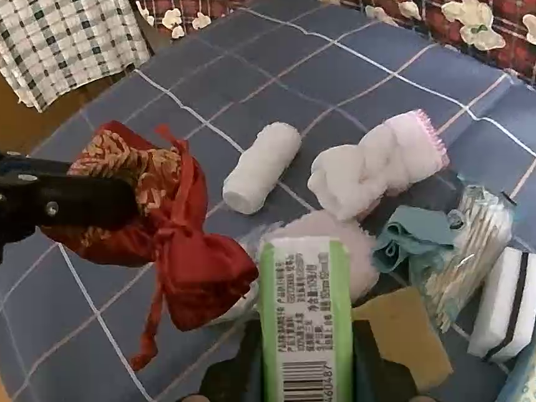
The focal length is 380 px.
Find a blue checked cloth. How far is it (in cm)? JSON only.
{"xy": [329, 72], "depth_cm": 39.0}
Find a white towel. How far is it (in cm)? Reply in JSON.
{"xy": [402, 150], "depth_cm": 26.1}
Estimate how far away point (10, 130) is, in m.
0.85
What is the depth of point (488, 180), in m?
0.30
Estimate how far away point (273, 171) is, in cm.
30.1
